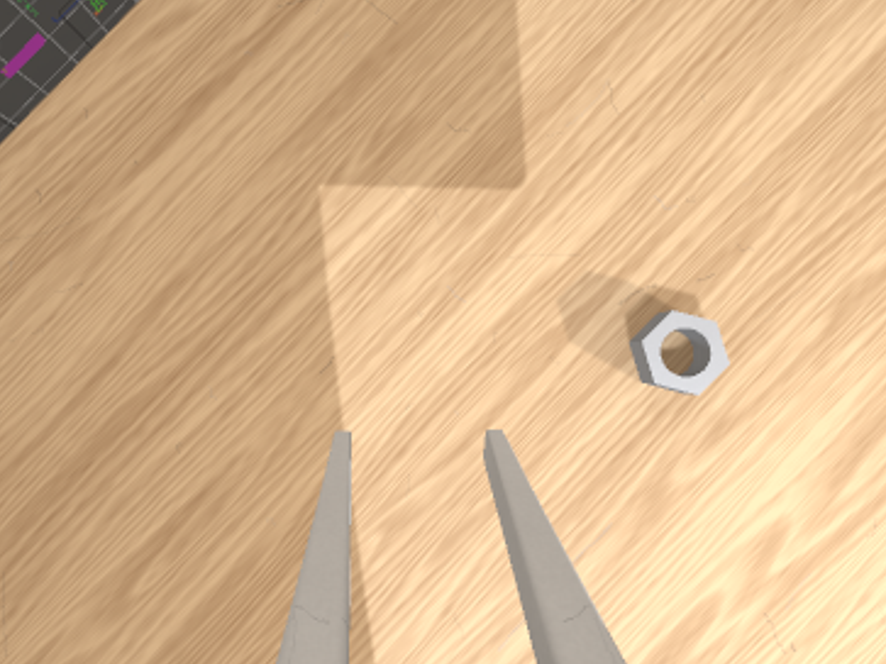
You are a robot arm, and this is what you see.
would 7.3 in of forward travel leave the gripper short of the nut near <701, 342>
no
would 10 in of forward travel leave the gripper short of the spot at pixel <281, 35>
no
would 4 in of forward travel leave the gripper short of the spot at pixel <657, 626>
no
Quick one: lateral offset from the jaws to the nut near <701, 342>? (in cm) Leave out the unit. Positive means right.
+10.8
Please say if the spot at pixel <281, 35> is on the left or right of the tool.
left
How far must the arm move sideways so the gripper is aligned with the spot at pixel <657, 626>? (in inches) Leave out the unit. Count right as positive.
+3.7
